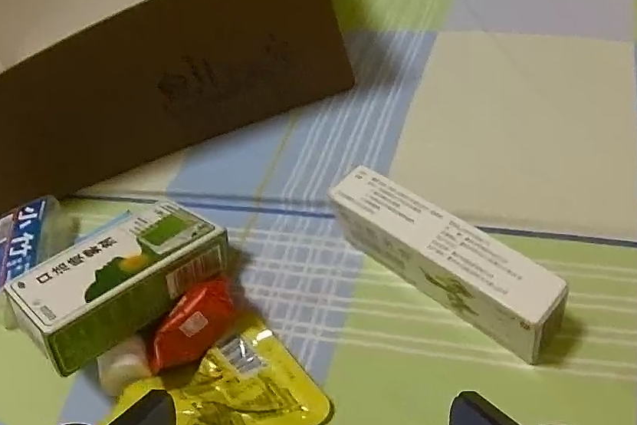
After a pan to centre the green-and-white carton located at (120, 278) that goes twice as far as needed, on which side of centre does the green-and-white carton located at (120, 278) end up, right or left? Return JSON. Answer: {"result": "right"}
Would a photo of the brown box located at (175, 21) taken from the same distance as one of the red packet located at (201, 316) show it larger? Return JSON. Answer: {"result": "yes"}
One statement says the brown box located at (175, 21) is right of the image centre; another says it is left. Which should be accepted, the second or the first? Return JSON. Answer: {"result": "the second"}
